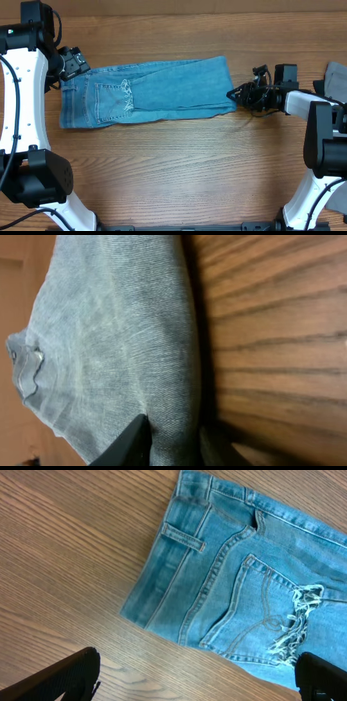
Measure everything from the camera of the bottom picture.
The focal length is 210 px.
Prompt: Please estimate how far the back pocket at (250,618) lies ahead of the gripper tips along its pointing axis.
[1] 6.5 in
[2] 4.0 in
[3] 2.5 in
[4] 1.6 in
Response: 1

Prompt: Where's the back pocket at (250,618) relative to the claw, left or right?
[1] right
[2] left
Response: 1

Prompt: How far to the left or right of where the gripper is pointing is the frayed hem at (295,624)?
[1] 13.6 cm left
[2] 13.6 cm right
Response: 2

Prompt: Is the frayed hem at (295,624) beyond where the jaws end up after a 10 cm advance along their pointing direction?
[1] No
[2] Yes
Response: 2

